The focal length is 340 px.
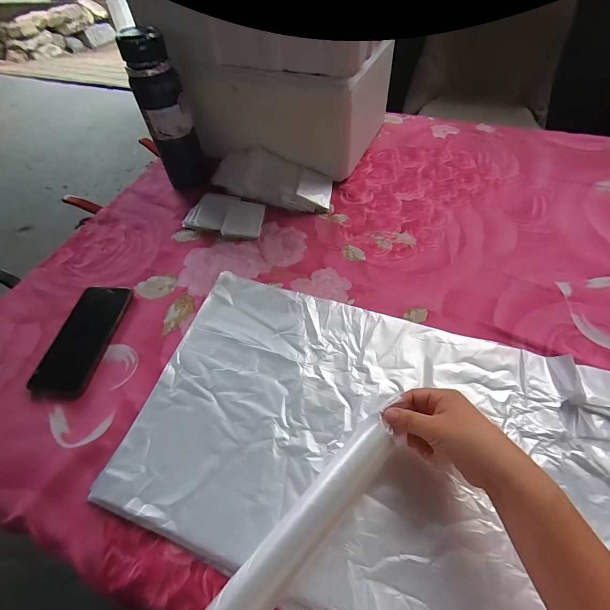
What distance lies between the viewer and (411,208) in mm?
586

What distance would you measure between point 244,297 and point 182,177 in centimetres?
33.8

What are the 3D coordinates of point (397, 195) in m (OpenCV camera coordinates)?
(0.168, -0.199, 0.608)

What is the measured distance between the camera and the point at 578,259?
49.7 centimetres

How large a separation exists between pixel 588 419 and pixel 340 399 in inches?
10.48

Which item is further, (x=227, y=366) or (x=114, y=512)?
(x=227, y=366)

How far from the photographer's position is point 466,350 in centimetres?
41.5

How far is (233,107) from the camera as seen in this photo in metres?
0.601

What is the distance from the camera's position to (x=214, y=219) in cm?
56.8

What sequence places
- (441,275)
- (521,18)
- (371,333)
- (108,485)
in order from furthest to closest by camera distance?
(521,18) > (441,275) > (371,333) > (108,485)

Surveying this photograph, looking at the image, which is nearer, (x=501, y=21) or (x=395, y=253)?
(x=395, y=253)

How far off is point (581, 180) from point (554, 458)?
1.715ft

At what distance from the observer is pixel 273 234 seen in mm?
565

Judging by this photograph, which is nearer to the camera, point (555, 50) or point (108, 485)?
point (108, 485)

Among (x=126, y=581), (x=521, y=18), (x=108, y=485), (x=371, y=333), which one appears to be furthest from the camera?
(x=521, y=18)

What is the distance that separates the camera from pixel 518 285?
0.481 metres

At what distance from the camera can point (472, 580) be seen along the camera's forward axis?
0.294m

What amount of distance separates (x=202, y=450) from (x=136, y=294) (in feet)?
0.869

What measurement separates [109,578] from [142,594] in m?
0.037

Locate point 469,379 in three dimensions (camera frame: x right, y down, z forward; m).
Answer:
(0.193, 0.087, 0.394)

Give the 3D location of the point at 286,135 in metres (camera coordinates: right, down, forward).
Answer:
(-0.033, -0.304, 0.604)

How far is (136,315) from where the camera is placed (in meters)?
0.484

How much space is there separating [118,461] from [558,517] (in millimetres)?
399
